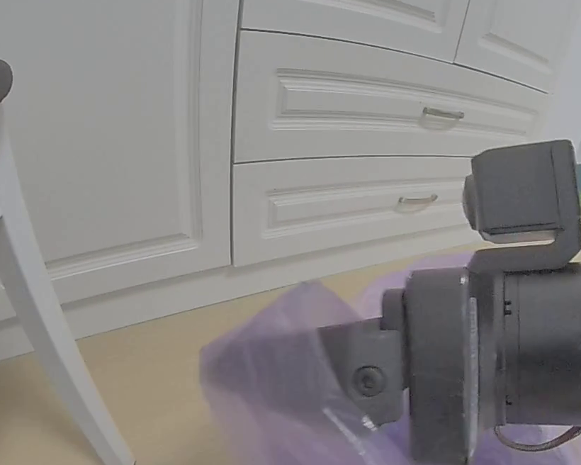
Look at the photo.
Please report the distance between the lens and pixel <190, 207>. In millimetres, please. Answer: Depth: 551 millimetres.
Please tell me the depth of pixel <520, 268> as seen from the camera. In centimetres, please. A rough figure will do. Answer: That's 10 centimetres.
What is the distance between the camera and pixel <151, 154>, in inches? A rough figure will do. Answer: 19 inches.
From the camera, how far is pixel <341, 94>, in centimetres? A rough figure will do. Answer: The camera is 57 centimetres from pixel <341, 94>.
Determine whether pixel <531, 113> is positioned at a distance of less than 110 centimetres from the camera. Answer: yes
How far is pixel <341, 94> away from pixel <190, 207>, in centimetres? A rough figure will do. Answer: Looks like 28 centimetres.
